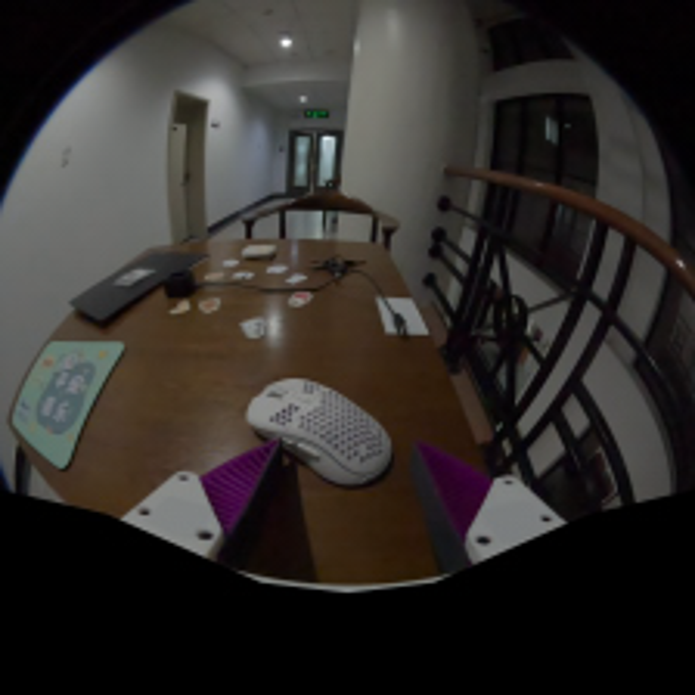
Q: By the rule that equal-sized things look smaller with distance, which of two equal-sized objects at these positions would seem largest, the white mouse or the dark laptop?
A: the white mouse
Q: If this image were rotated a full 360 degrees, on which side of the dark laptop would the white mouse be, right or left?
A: right
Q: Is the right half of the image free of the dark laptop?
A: yes
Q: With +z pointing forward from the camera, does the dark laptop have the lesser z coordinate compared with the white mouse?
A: no
